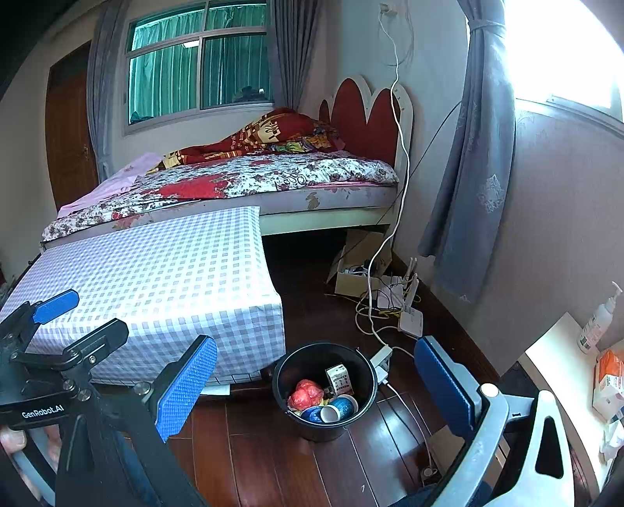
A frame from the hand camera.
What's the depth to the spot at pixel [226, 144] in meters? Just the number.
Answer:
1.639
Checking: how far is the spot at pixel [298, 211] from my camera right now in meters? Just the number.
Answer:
1.013
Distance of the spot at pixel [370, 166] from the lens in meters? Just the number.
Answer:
1.015
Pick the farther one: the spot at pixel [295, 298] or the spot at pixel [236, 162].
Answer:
spot at pixel [236, 162]
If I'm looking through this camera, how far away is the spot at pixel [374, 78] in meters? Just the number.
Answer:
1.090
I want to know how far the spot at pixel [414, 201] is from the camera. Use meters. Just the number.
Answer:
1.054
